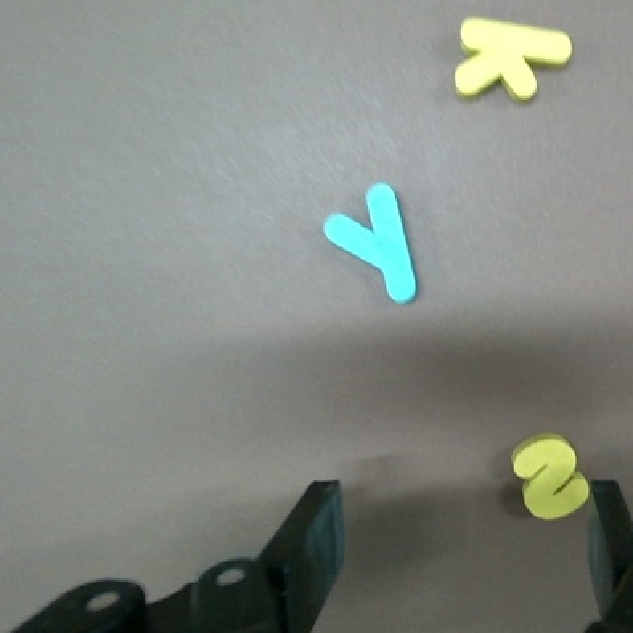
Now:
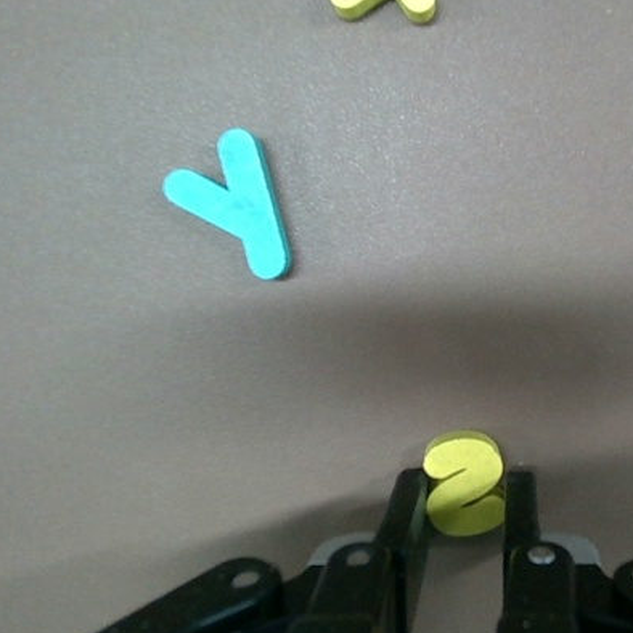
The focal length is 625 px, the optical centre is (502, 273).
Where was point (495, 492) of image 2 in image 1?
[573, 477]
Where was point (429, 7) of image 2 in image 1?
[531, 92]
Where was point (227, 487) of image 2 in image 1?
[358, 468]
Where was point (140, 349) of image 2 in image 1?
[295, 355]
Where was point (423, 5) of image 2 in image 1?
[526, 91]
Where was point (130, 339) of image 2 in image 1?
[287, 347]
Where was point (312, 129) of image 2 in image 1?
[435, 184]
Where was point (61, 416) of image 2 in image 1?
[231, 408]
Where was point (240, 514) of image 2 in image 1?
[367, 491]
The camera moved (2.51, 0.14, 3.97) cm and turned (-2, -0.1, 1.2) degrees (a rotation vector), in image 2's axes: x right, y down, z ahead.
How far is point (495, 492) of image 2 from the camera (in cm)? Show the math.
Same point in image 1: (573, 477)
Lens distortion: small
Without the rotation = (573, 477) rotated by (2, 0.1, -1.2) degrees = (577, 452)
Shift in x = 577 − 495 = 82 px
Pixels from centre = 577 − 502 = 75 px
Depth = (focal length × move right − pixels from centre × move ahead) ÷ shift = (625 × 2.51 − 75 × 3.97) ÷ 82 = (1568.75 − 297.75) ÷ 82 = 1271 ÷ 82 = 15.5 cm
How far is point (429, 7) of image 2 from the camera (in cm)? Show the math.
Same point in image 1: (531, 92)
Lens distortion: small
Without the rotation = (531, 92) rotated by (2, 0.1, -1.2) degrees = (528, 68)
Shift in x = 528 − 429 = 99 px
Pixels from centre = 528 − 502 = 26 px
Depth = (focal length × move right − pixels from centre × move ahead) ÷ shift = (625 × 2.51 − 26 × 3.97) ÷ 99 = (1568.75 − 103.22) ÷ 99 = 1465.53 ÷ 99 = 14.8 cm
